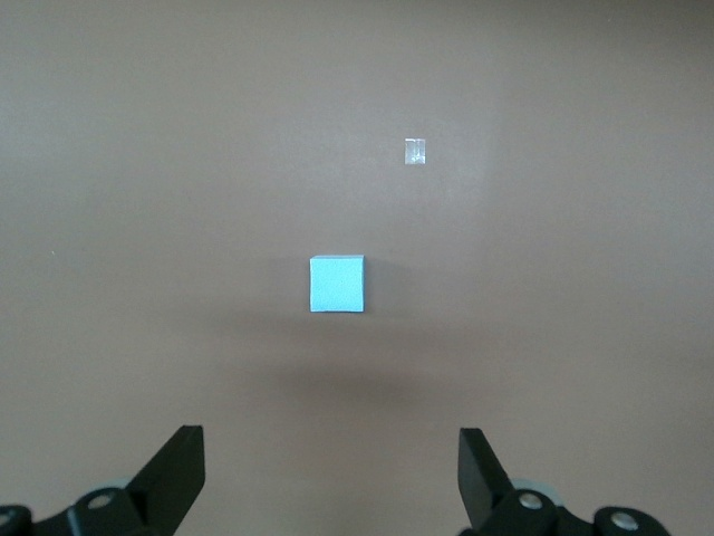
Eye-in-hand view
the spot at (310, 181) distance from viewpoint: 52.1 centimetres
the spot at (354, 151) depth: 51.5 centimetres
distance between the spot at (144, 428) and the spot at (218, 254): 25.7 centimetres
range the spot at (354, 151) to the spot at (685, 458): 57.7 centimetres
